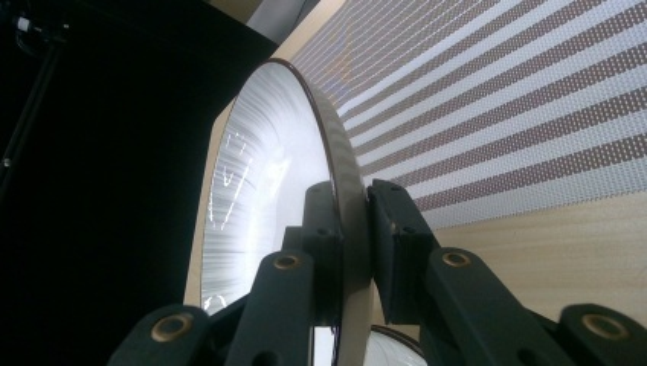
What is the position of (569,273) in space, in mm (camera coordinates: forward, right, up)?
(164, 123, -45)

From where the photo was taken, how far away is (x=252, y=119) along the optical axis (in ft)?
0.662

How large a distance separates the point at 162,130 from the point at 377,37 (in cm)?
135.8

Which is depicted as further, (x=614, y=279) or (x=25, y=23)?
(x=25, y=23)

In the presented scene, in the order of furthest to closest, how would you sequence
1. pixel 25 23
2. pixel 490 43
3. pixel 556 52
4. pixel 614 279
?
pixel 25 23, pixel 490 43, pixel 556 52, pixel 614 279

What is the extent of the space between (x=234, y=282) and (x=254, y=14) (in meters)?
2.189

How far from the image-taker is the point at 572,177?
0.172 metres

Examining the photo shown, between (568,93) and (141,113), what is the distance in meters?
1.558

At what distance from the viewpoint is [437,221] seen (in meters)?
0.232

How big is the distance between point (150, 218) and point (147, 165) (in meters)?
0.227

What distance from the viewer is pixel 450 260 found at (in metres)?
0.072

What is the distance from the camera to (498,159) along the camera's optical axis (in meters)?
0.207

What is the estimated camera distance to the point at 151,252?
131.8 cm

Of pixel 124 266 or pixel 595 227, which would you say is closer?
pixel 595 227

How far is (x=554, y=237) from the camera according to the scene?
17.3cm

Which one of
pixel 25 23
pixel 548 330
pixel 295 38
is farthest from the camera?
pixel 25 23

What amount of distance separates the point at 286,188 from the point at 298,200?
0.043 ft

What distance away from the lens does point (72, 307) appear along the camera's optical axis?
1.123 m

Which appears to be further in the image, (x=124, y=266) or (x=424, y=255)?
(x=124, y=266)

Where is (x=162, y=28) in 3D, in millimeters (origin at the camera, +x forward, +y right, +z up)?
(1414, -686, 671)

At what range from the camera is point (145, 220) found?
1331mm

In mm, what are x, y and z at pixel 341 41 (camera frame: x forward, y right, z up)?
(391, 22, 168)

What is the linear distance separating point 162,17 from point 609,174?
164.5cm
